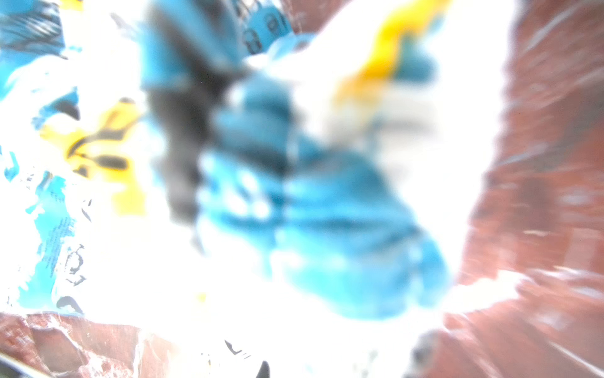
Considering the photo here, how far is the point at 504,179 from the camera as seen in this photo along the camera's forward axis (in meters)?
0.104

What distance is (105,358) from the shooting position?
23.1cm

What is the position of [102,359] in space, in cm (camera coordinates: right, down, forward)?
(-21.2, 17.5, 23.3)

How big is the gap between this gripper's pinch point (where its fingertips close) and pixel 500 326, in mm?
127

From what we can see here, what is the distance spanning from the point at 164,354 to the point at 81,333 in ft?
0.360

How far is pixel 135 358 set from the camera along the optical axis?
0.713ft

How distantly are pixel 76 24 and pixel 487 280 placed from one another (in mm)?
224

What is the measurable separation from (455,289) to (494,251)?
0.094 ft

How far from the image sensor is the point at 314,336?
0.236ft

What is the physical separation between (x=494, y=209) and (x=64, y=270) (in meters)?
0.235

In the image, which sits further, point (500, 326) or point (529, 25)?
point (500, 326)

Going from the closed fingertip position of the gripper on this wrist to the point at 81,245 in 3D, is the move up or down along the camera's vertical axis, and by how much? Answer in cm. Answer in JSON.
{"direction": "up", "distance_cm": 2.3}

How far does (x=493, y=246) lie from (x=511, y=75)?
0.079 metres

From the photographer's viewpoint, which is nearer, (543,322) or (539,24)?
(539,24)

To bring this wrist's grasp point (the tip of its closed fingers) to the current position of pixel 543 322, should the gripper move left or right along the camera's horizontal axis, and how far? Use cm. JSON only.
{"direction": "right", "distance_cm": 13.9}

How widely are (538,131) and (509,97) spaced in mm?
20

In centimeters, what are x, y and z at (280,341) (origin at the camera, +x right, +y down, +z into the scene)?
(-0.5, 4.9, 7.3)

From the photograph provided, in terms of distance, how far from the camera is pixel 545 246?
0.353 feet

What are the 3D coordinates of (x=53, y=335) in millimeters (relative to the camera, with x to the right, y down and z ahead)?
(-279, 157, 244)

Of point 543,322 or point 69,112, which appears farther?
point 543,322

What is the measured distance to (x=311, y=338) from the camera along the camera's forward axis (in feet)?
0.233

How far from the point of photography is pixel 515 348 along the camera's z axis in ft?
0.410

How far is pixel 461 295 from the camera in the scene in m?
0.124

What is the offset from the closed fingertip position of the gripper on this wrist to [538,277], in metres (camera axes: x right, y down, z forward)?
(0.130, -0.007, 0.018)

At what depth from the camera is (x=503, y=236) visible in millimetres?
111
